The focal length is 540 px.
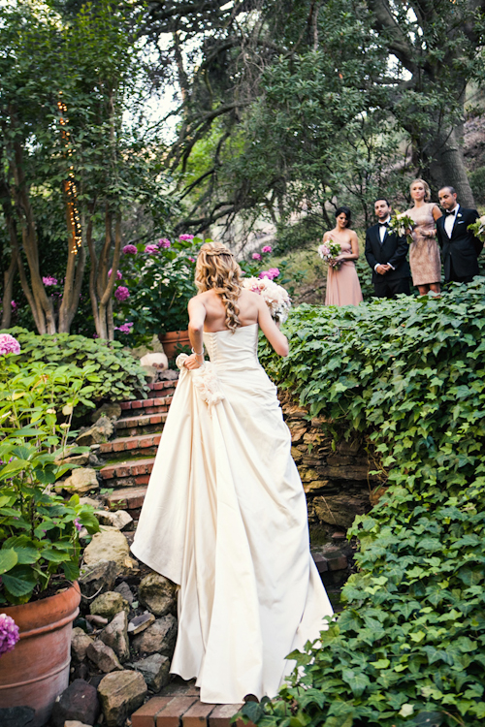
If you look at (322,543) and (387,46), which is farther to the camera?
(387,46)

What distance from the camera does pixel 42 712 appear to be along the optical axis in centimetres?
249

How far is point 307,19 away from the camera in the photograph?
28.8 ft

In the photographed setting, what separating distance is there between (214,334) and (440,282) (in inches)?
181

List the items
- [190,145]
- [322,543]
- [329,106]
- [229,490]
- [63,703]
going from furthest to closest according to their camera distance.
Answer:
[190,145]
[329,106]
[322,543]
[229,490]
[63,703]

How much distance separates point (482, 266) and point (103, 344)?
625 centimetres

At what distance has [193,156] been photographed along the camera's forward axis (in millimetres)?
17922

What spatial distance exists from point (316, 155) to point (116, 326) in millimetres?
4056

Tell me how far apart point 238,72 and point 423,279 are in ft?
19.5

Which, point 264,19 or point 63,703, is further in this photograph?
point 264,19

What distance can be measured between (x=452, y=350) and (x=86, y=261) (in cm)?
658

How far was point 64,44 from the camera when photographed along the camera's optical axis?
6.30 m

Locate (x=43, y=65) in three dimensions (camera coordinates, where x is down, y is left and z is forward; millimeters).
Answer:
(-3431, 2293, 6238)

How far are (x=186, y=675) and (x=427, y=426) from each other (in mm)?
1853

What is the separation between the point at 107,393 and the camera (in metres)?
5.75

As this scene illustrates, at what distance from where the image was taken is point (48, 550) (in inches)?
100

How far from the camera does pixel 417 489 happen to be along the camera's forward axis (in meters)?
2.94

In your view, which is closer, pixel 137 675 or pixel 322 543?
pixel 137 675

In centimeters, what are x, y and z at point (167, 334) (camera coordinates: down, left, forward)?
(-41, 108, 777)

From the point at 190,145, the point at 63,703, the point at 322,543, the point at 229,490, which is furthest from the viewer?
the point at 190,145

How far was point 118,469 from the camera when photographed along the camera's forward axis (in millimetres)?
4727

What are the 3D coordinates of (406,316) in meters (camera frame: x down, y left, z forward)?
(-0.29, -1.03, 3.38)

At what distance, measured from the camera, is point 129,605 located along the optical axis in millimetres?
3244
